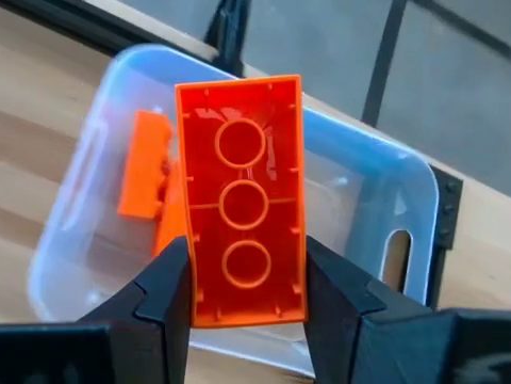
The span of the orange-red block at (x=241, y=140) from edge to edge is 3.0 cm.
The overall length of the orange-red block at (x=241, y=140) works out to 6.5 cm.
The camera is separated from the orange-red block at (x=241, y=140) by 9.1 cm.
